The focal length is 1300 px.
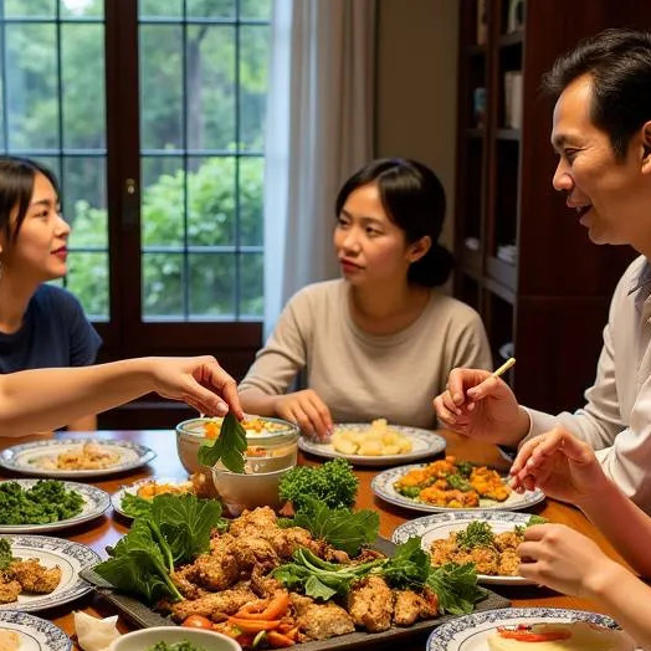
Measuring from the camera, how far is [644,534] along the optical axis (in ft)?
5.88

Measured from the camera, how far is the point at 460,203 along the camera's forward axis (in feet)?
18.0

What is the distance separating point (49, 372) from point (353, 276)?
1078mm

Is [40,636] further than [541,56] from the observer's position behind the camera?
No

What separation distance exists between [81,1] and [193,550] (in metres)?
4.11

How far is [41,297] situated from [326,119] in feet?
7.34

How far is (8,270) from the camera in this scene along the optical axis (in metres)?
3.15

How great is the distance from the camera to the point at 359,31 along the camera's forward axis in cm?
528

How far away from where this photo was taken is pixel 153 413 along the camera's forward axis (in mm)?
5583

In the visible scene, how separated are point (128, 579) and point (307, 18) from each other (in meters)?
3.99

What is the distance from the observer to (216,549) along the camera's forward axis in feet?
5.31

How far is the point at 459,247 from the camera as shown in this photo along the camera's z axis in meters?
5.46

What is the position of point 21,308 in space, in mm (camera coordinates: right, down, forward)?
(-749, -41, 3198)

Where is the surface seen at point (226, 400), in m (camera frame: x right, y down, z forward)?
(-0.16, 0.12, 2.12)

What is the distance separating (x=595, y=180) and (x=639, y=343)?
0.32 meters

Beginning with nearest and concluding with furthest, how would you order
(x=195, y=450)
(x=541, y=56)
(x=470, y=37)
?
(x=195, y=450) < (x=541, y=56) < (x=470, y=37)

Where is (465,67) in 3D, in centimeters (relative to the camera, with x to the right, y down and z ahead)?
(57, -105, 538)

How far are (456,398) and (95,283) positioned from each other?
11.7 feet

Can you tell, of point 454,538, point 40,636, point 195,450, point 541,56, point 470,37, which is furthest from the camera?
point 470,37

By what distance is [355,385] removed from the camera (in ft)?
10.4

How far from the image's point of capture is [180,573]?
1.60 metres

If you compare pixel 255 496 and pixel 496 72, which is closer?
pixel 255 496

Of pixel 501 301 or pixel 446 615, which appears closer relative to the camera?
pixel 446 615
